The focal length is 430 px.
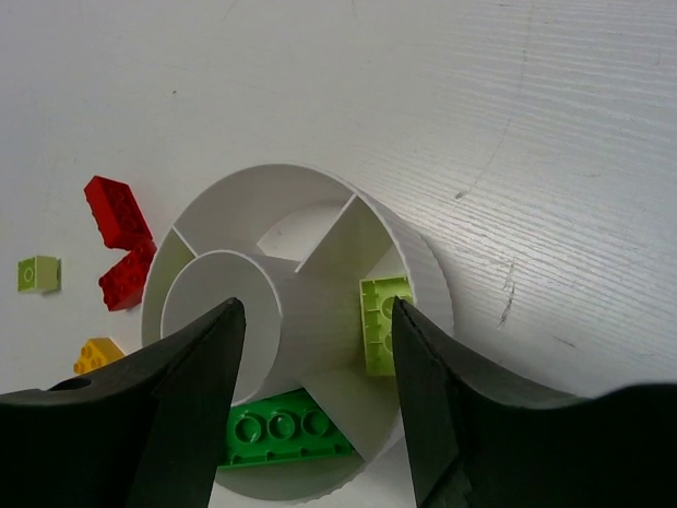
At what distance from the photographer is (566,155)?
0.23m

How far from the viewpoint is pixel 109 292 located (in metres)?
0.35

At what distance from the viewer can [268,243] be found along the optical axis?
0.31m

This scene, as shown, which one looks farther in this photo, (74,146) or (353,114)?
(74,146)

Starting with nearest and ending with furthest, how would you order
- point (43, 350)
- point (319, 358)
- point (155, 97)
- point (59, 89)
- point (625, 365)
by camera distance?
1. point (319, 358)
2. point (625, 365)
3. point (155, 97)
4. point (43, 350)
5. point (59, 89)

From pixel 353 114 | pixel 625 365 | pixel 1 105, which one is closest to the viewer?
pixel 625 365

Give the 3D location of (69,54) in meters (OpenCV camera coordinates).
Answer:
(-0.286, -0.212, 0.451)

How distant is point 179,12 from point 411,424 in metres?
0.41

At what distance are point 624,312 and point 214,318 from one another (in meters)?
0.20

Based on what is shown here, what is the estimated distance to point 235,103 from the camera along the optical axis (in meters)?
0.34

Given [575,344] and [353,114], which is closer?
[575,344]

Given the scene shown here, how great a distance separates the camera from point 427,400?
0.307ft

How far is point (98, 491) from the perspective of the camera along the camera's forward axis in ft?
0.20

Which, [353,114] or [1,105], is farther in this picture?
[1,105]

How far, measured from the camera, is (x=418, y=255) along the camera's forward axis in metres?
0.19

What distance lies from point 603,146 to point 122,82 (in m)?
0.40

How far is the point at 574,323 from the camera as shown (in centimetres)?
21.6

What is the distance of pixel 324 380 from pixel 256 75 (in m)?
0.25

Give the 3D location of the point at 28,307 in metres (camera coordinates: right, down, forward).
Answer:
(-0.317, 0.055, 0.430)

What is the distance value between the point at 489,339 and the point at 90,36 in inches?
18.82

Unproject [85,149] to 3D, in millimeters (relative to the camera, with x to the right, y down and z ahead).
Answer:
(-249, -103, 418)

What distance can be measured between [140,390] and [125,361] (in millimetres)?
23

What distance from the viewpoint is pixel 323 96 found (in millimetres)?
300
